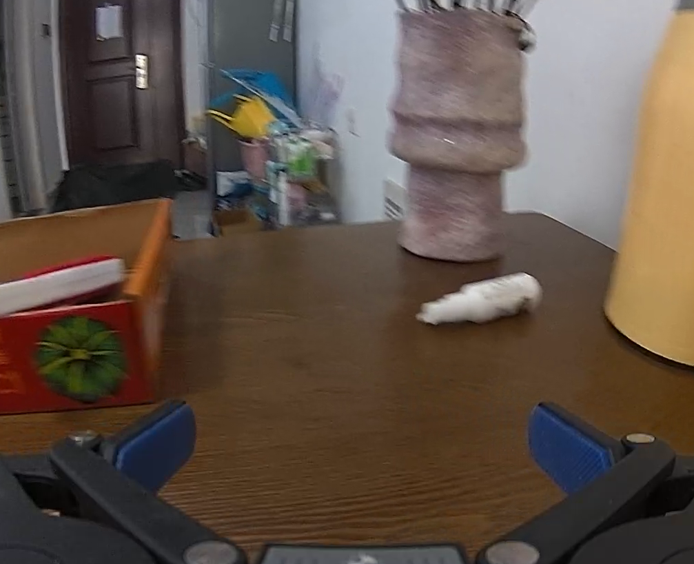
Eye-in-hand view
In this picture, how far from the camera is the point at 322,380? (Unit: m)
Looks like 0.310 m.
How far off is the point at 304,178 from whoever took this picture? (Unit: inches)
Roughly 74.6 in from the viewpoint.
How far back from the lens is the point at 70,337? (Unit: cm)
The point at 70,337 sits about 25.2 cm away.
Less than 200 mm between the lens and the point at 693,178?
No.
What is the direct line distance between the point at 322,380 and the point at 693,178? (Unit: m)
Straight line: 0.272 m.
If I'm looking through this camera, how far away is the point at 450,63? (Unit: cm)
I'd say 40.3 cm.
